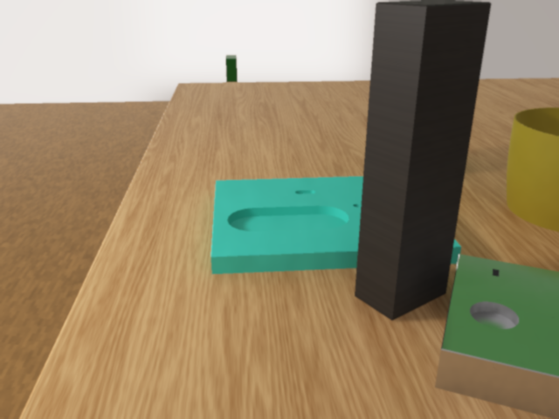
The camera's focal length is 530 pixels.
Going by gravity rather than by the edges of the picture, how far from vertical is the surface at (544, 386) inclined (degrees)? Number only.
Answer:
0
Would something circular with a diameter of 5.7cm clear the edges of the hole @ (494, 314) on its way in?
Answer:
Nope.
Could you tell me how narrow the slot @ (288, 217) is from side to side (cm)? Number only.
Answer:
4.8
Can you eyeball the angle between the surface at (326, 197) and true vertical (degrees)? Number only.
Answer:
90
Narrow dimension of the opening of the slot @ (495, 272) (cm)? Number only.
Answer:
0.4
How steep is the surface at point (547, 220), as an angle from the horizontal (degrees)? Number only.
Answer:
79
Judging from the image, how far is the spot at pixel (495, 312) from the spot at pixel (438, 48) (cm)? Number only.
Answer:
16.4
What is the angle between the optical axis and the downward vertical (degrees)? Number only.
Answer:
66
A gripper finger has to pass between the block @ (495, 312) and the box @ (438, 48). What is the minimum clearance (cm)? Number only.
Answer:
0.4
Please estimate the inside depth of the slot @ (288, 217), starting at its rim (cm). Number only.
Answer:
0.9
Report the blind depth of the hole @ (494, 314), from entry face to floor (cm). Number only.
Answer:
0.7
